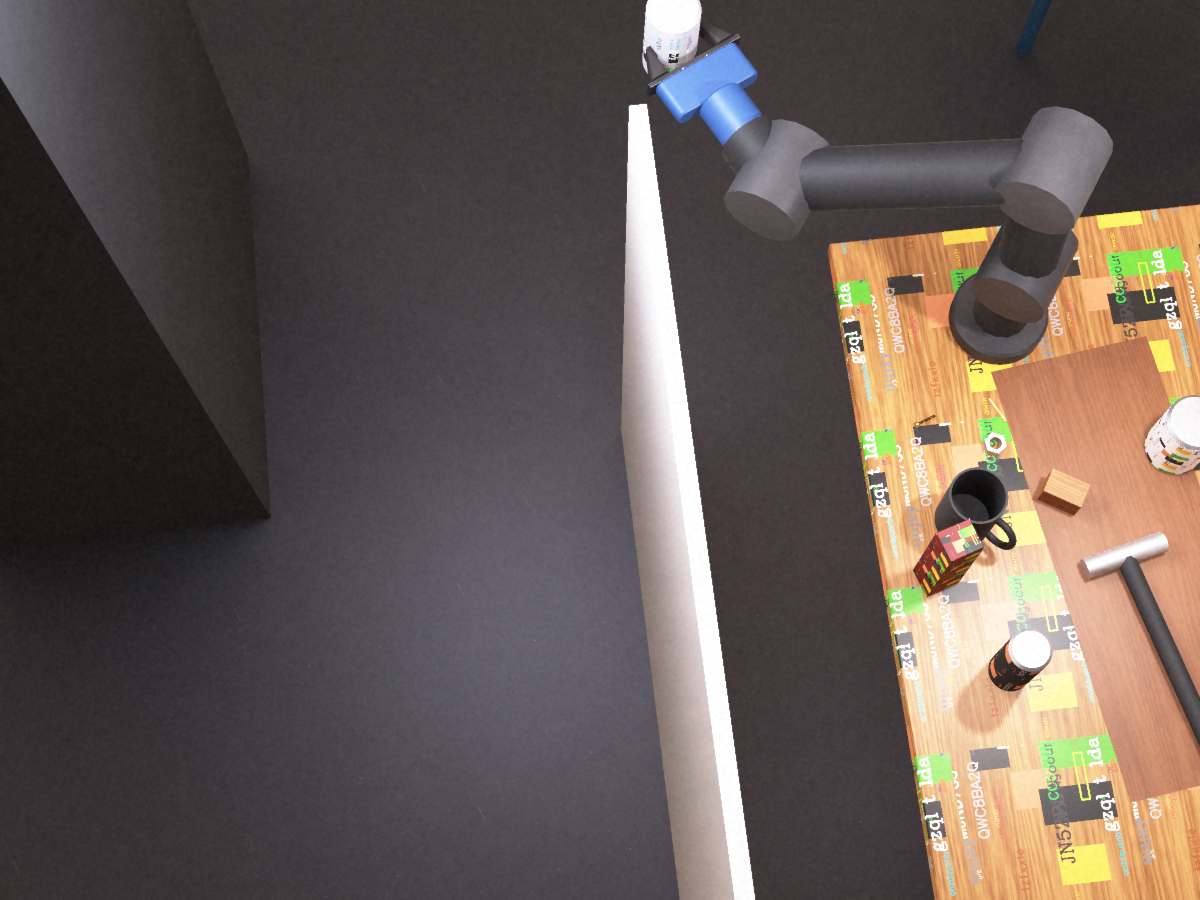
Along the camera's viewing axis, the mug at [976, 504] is 2.4 m out.
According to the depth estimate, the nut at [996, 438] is 2.5 m from the camera.
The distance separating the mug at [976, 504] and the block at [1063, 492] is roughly 0.1 m.
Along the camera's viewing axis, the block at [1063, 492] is 2.4 m out.
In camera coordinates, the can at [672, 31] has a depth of 2.2 m.
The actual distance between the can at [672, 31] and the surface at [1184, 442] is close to 0.8 m.
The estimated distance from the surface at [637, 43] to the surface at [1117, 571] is 1.5 m.
